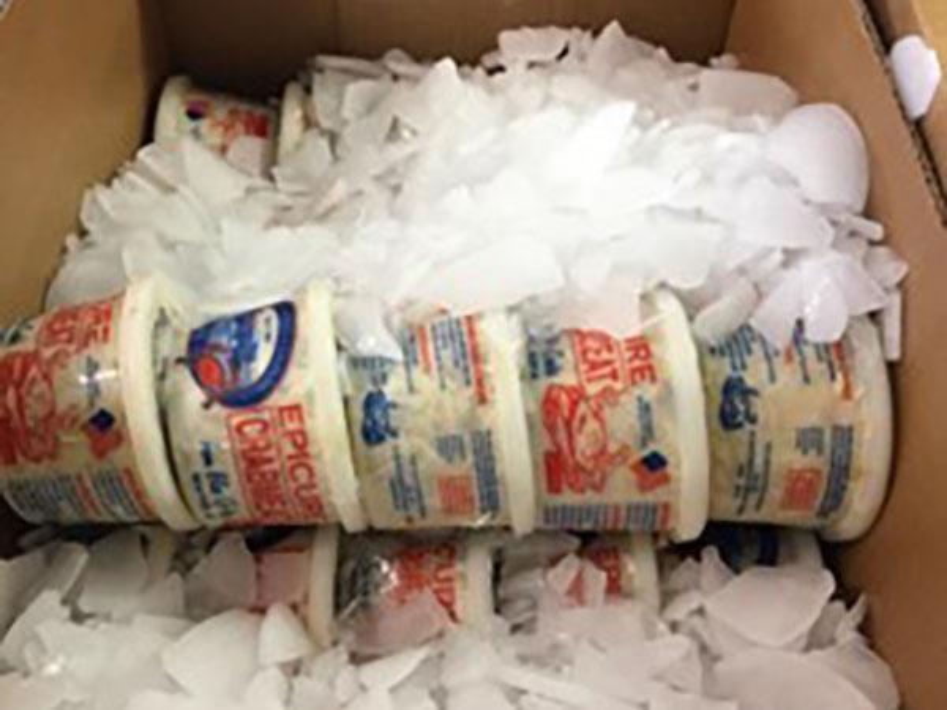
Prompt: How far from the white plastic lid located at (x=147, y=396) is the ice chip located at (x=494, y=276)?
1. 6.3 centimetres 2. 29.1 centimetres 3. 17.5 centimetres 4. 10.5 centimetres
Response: 3

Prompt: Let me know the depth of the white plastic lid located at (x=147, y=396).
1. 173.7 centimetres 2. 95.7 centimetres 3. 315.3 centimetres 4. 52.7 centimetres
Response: 2

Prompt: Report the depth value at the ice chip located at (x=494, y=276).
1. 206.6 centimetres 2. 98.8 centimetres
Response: 2

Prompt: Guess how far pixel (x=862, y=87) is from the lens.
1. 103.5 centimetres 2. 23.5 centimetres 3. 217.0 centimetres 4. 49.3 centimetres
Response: 1

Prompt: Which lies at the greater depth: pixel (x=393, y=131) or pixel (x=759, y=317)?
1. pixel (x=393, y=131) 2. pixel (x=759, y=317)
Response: 1

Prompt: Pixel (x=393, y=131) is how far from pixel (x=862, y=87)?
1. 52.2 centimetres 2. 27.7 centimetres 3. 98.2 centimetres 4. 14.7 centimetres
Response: 2

